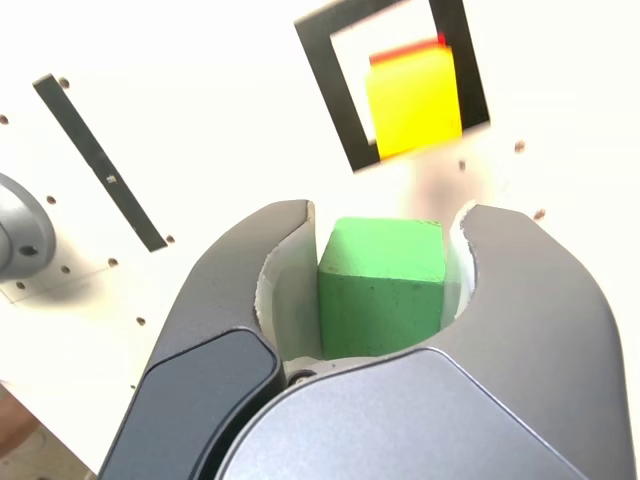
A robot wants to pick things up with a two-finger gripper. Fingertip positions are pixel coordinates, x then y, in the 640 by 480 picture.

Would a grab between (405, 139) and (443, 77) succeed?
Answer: No

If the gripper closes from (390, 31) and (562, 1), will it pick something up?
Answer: No

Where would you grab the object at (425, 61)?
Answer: [[351, 114], [468, 83]]

